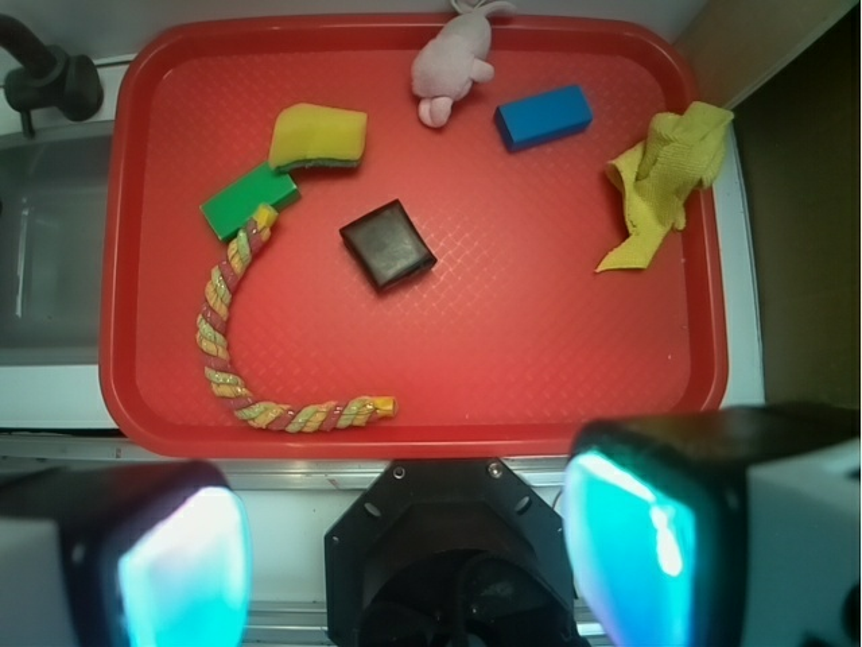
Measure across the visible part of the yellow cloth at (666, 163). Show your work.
True size ≈ 13.1 cm
Edges: (599, 272), (705, 103)
Size in pixels = √((705 − 599)² + (272 − 103)²) = 199 px
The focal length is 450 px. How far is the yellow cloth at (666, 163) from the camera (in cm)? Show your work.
Distance = focal length × true size / size in pixels = 450 × 13.1 / 199 = 29.6 cm
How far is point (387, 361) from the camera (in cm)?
30.7
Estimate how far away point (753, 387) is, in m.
0.316
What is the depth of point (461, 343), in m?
0.309
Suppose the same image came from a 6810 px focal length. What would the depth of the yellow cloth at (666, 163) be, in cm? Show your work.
Distance = focal length × true size / size in pixels = 6810 × 13.1 / 199 = 448.3 cm
